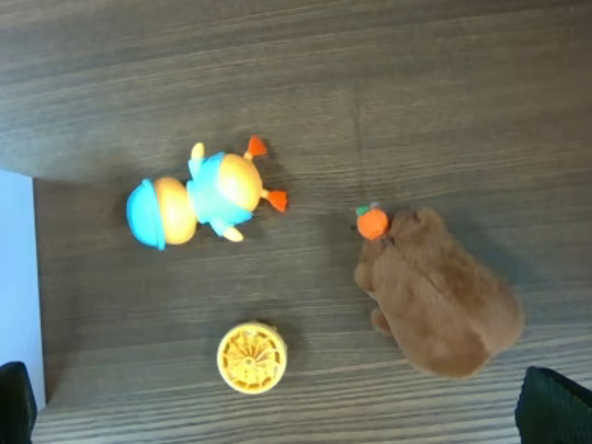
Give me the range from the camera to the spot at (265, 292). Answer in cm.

39.1 cm

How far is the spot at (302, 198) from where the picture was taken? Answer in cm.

39.4 cm

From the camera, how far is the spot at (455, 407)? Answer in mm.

378 mm

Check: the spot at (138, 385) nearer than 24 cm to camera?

no

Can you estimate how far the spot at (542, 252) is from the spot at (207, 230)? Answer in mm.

262 mm

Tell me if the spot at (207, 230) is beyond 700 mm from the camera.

no

